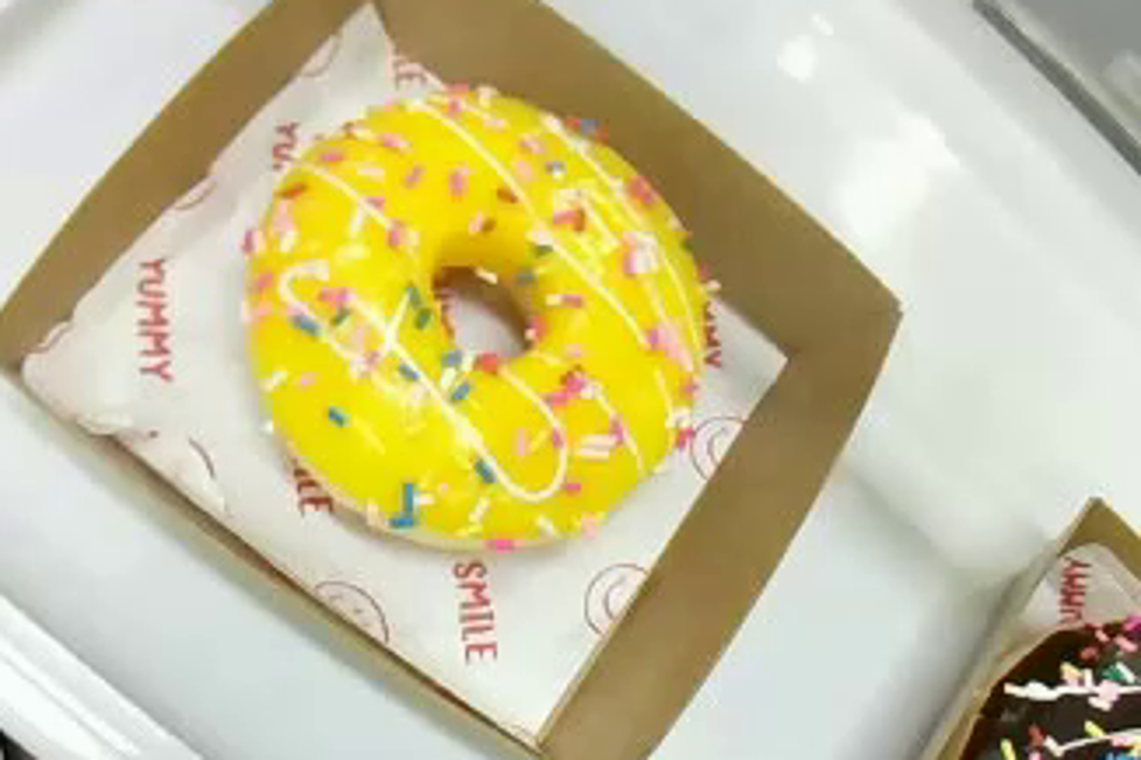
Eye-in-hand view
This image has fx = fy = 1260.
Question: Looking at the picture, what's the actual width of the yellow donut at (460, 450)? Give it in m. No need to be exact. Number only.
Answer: 0.09

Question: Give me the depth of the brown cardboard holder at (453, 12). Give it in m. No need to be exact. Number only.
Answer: 0.26

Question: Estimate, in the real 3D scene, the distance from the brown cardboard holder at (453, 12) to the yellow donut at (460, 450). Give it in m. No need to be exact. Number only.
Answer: 0.10

